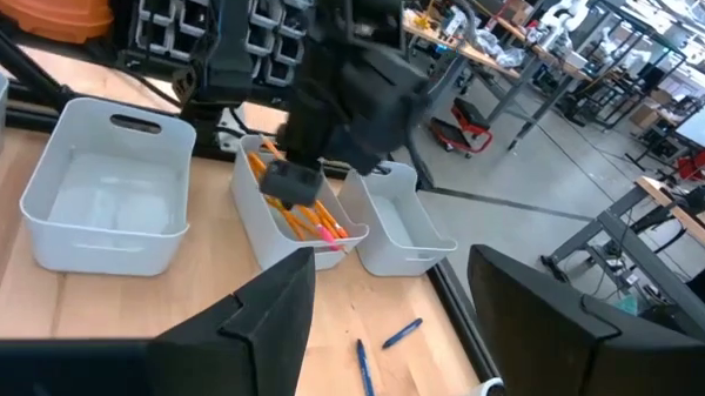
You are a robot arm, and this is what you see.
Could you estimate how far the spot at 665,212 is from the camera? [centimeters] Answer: 222.8cm
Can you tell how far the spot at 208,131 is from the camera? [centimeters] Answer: 55.4cm
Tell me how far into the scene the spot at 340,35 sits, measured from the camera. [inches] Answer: 11.9in
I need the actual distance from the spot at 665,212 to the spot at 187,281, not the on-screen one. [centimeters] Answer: 272.7cm
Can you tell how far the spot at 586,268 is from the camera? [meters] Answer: 2.710m
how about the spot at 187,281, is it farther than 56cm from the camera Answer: no
